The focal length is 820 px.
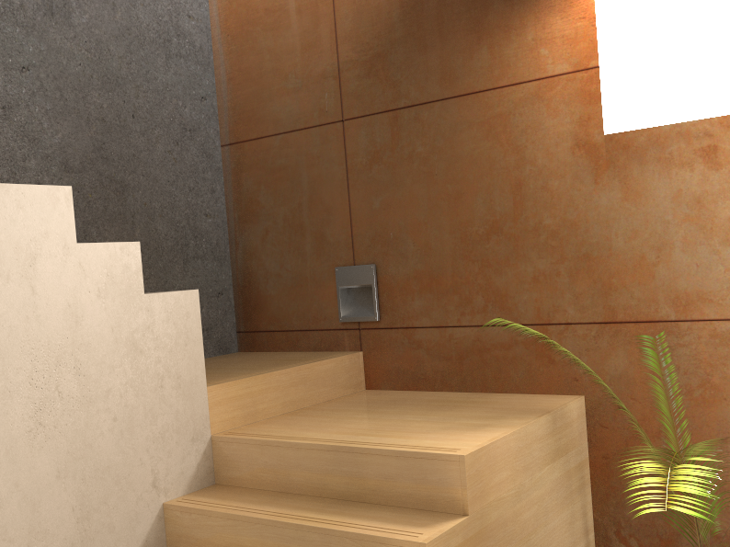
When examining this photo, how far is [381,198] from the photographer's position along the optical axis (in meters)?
3.70

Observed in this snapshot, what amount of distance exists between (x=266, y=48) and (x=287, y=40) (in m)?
0.14

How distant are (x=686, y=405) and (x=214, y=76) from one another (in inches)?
109

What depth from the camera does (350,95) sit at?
3.76 m

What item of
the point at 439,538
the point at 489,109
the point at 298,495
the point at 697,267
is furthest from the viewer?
the point at 489,109

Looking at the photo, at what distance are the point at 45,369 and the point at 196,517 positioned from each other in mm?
701

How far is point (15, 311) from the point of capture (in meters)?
2.38

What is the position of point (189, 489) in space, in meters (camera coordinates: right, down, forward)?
(-0.62, 0.77, 2.88)

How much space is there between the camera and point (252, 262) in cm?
417

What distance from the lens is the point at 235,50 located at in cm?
415

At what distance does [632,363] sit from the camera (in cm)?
309

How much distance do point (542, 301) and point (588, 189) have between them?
0.48 m

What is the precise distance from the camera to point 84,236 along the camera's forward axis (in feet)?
11.6

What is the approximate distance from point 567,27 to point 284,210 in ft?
5.23

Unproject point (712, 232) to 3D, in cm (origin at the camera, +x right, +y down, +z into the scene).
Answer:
(123, -15, 290)

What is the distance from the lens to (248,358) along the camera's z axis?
387cm

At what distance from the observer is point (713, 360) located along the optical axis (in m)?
2.92

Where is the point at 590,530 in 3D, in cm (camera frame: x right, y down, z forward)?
(88, 101, 318)

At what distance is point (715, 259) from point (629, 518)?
104 cm

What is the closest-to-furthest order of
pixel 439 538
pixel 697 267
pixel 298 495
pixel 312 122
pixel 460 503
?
1. pixel 439 538
2. pixel 460 503
3. pixel 298 495
4. pixel 697 267
5. pixel 312 122

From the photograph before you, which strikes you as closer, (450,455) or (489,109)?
(450,455)

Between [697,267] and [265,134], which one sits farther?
[265,134]

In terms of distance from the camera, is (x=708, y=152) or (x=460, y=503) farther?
(x=708, y=152)
